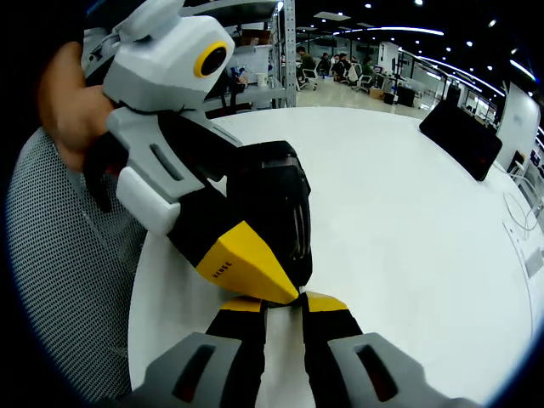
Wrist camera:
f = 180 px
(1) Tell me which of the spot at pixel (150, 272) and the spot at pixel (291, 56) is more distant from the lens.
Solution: the spot at pixel (291, 56)
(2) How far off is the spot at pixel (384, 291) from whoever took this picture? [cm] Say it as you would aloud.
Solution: twelve centimetres
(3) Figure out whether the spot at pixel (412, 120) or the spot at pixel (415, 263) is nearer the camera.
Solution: the spot at pixel (415, 263)
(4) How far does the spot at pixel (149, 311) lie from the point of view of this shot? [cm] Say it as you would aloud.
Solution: eleven centimetres
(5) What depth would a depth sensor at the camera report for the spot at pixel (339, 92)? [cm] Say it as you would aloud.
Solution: three hundred thirty-three centimetres
